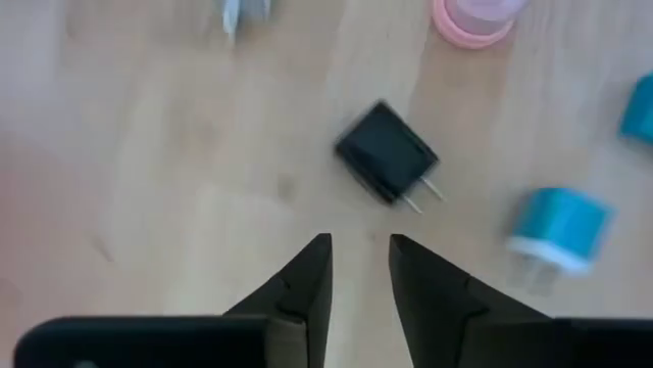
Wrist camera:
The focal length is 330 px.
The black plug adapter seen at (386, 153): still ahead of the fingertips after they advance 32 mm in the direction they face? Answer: Yes.
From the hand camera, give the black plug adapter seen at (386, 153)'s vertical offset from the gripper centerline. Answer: Up: 16 mm.
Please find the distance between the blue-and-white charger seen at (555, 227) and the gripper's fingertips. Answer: Approximately 100 mm.
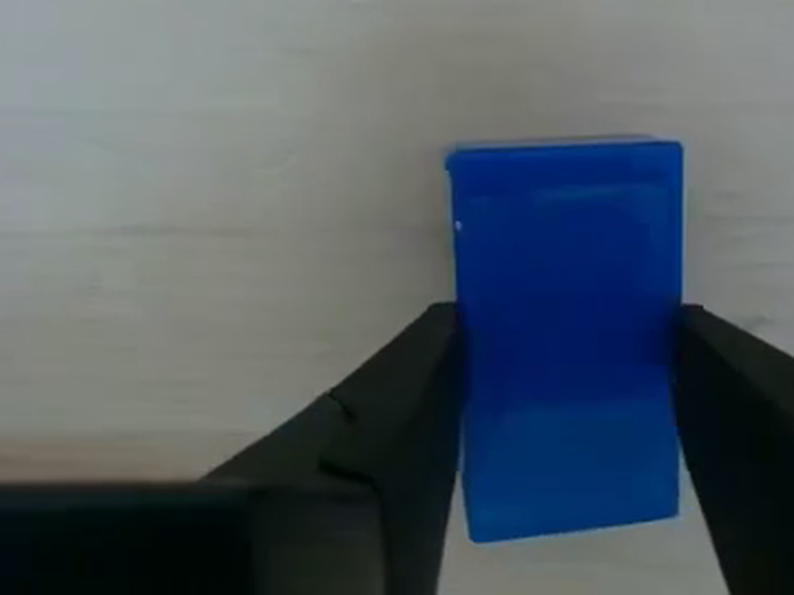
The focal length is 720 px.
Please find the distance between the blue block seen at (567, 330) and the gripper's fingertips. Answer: Approximately 4 mm.
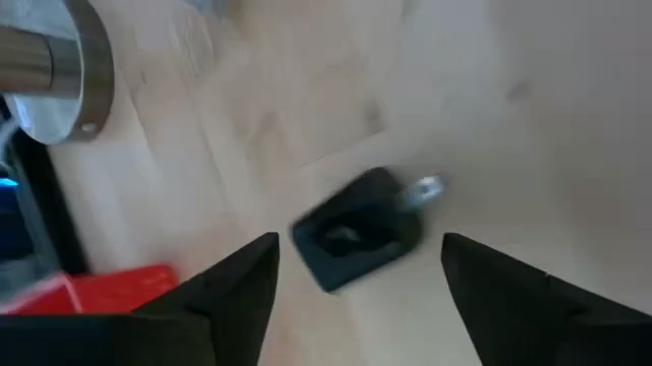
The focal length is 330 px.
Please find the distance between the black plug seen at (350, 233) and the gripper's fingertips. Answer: Approximately 7 mm.
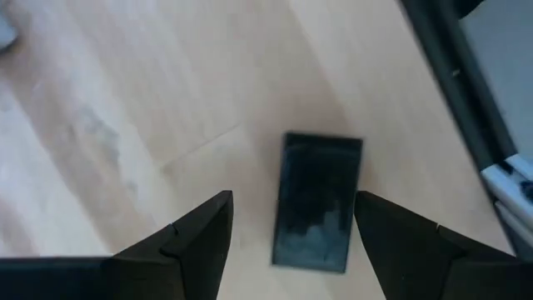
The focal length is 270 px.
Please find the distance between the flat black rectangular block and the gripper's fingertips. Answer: Approximately 13 mm.
